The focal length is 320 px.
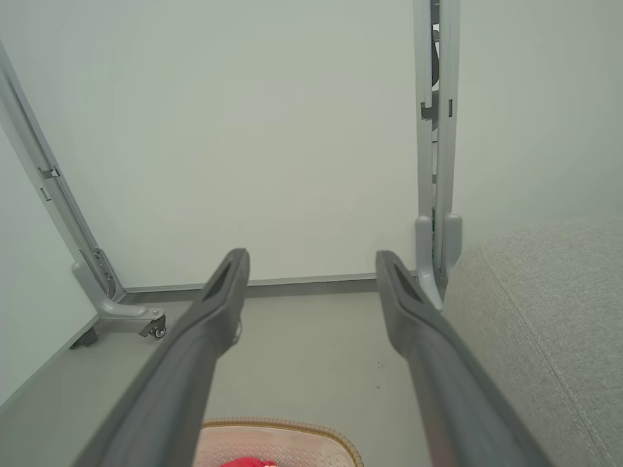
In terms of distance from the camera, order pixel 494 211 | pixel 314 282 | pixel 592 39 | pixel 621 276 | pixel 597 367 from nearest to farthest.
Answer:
pixel 597 367
pixel 621 276
pixel 592 39
pixel 494 211
pixel 314 282

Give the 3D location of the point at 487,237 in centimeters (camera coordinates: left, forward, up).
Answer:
(-26.5, 48.6, -0.7)

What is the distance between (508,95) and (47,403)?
1266 millimetres

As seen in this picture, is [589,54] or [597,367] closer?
[597,367]

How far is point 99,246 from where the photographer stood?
0.947 metres

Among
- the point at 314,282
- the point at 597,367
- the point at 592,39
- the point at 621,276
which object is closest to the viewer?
the point at 597,367

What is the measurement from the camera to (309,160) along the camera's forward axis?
75.5cm

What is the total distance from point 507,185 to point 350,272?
42.4cm

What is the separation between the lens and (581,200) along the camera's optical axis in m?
0.712

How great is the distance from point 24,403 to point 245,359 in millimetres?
579

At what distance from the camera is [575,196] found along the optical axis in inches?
27.95

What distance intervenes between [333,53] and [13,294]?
0.890 metres

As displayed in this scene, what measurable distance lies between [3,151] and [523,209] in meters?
1.192

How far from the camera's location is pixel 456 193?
744 mm

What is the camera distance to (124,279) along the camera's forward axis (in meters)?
0.998

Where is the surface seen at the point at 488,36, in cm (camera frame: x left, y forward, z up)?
(-33.7, 60.3, 37.5)

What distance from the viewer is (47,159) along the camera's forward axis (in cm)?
81.3

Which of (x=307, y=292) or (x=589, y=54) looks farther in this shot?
(x=307, y=292)

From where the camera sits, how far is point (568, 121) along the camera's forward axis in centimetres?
64.7

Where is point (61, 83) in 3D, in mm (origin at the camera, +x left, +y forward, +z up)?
(611, 733, 368)

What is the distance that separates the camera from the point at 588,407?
0.243m

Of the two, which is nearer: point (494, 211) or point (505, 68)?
point (505, 68)

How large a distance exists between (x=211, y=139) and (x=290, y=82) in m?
0.232
